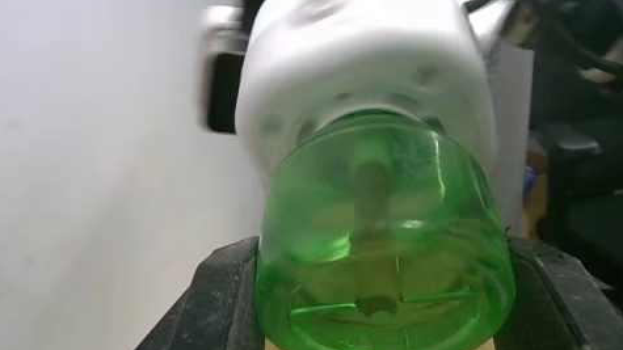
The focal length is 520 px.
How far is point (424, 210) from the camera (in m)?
0.075
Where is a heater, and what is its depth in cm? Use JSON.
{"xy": [361, 49], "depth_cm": 9.4}
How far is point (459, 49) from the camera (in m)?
0.095
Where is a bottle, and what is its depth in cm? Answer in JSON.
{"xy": [374, 258], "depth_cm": 7.4}
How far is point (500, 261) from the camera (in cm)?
7.6
